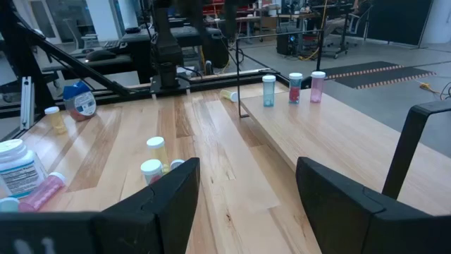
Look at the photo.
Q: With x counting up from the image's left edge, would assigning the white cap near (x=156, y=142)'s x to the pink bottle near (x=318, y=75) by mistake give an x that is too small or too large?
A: too small
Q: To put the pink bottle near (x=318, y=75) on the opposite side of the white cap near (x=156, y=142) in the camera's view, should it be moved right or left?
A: left
